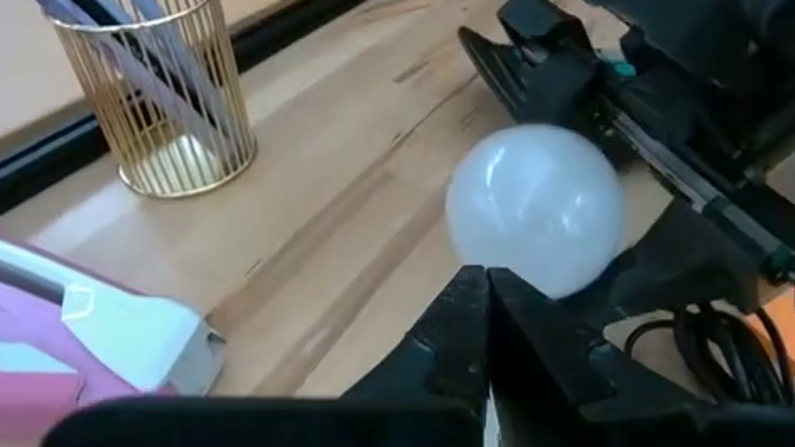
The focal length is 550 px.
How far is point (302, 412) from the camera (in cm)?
3.3
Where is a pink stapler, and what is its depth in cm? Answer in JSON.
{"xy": [17, 339], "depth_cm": 19.6}
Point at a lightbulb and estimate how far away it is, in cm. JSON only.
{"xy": [535, 191], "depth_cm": 16.7}
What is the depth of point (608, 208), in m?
0.17
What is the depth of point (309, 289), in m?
0.25
